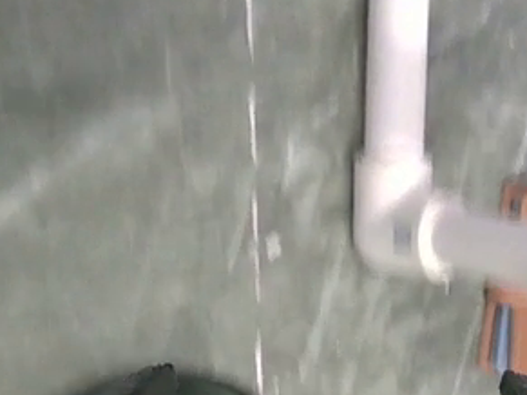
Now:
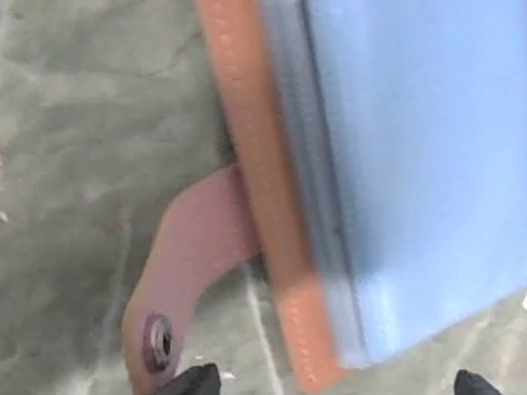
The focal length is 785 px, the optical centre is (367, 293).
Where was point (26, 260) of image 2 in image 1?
out of view
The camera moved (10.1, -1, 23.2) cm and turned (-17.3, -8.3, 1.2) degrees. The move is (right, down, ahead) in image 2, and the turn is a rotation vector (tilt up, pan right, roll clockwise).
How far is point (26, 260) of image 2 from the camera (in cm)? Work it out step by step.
Same point in image 1: out of view, so can't triangulate
Estimated depth ~ 14.6 cm
